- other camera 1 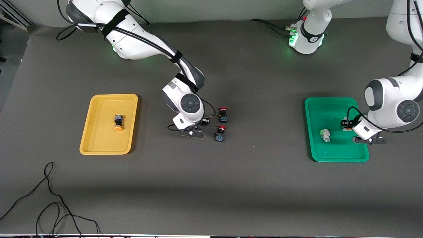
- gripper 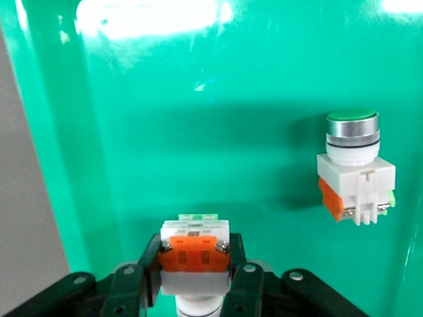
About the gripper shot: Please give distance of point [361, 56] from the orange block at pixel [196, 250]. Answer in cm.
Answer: 14.6 centimeters
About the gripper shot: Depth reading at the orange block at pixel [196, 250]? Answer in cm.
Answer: 13.7 centimeters
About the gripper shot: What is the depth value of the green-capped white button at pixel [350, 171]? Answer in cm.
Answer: 14.4 centimeters
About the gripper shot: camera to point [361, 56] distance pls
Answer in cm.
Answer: 15.6 centimeters
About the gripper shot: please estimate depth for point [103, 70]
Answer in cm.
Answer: 16.2 centimeters
